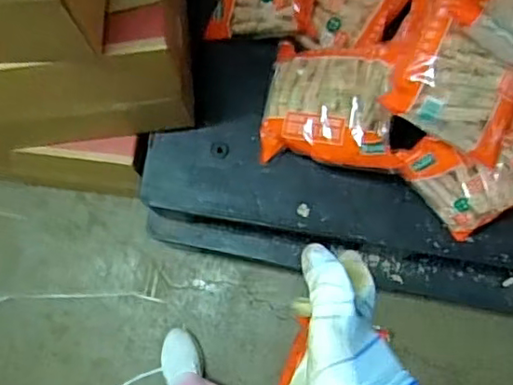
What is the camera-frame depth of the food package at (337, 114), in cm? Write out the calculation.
Edge pixels: (261, 120), (392, 119)
Actual span parallel to the image plane ≈ 24.1 cm
Span in pixels = sqrt((392 - 261)^2 + (120 - 119)^2) = 131 px
Focal length ≈ 610 px
Distance from the camera = focal length * actual span / span in pixels = 610 * 24.1 / 131 = 112.2 cm
